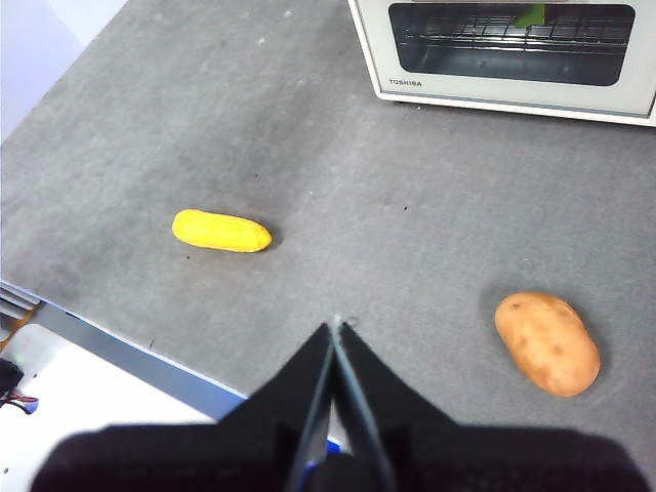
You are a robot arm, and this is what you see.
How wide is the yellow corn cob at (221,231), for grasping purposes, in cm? Close to 4.3 cm.
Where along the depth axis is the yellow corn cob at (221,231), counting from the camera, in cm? Its depth is about 53.8 cm.
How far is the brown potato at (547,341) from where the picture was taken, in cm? Roughly 35.9 cm from the viewpoint.
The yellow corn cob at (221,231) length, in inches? It comes to about 5.1 in.
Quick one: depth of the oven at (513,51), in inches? Maybe 20.2 in.
